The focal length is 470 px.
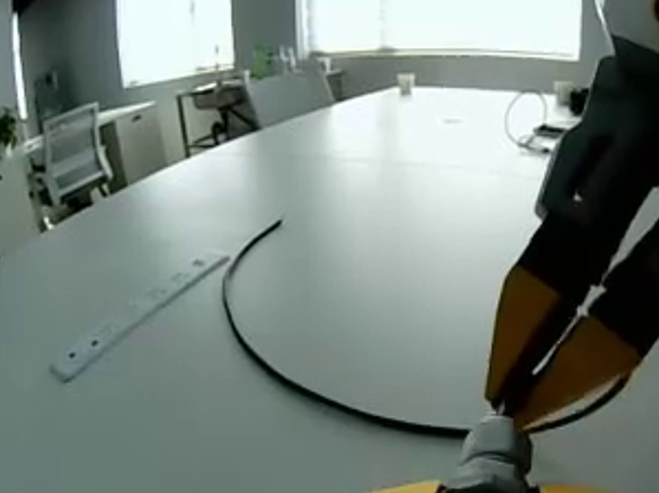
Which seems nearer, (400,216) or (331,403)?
(331,403)

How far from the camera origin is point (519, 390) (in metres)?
0.145

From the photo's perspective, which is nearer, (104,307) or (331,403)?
(331,403)

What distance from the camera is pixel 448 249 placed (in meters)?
0.584

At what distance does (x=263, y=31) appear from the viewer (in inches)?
120.48

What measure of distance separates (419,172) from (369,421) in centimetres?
62.7

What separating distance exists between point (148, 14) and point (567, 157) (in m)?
4.659

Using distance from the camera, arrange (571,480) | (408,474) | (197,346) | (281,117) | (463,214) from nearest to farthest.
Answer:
(571,480) → (408,474) → (197,346) → (463,214) → (281,117)

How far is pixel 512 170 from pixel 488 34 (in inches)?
71.84

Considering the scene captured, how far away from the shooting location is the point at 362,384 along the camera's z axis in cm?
38.8

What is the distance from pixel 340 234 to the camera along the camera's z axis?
2.197 feet

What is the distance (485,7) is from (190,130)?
92.36 inches

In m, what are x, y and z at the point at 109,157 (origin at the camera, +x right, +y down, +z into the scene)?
(-1.754, -0.680, 3.296)

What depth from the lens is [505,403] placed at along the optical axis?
147 mm

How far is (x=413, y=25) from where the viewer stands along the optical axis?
2.511 metres

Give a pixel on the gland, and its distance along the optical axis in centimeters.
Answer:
(490, 458), 10.6 centimeters

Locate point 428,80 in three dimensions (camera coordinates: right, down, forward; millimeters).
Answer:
(521, -961, 2531)

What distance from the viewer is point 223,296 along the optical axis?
0.560 m
